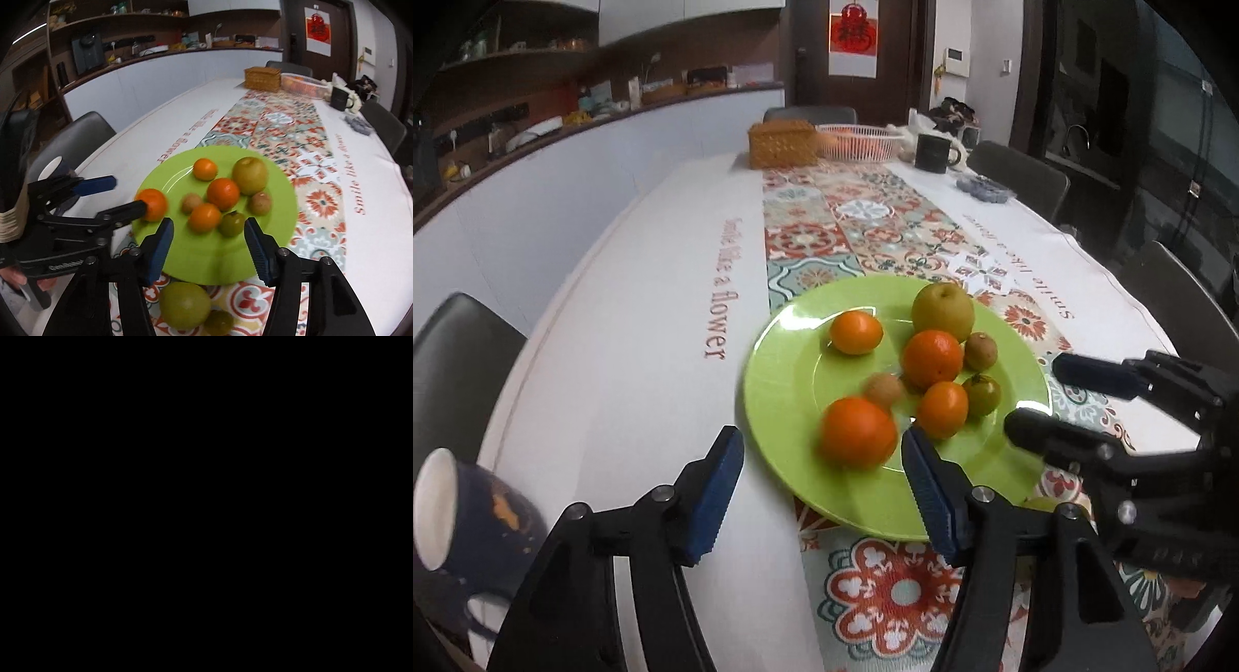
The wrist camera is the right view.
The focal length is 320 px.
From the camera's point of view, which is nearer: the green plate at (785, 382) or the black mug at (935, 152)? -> The green plate.
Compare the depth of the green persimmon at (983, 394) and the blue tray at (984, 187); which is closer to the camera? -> The green persimmon.
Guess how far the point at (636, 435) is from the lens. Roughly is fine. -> 19 cm.
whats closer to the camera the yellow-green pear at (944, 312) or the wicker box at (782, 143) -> The yellow-green pear.
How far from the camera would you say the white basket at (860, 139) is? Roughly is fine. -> 64 cm.
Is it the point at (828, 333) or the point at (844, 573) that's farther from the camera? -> The point at (828, 333).
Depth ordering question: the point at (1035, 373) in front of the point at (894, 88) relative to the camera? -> Yes.
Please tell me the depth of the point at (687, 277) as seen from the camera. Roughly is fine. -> 31 cm.
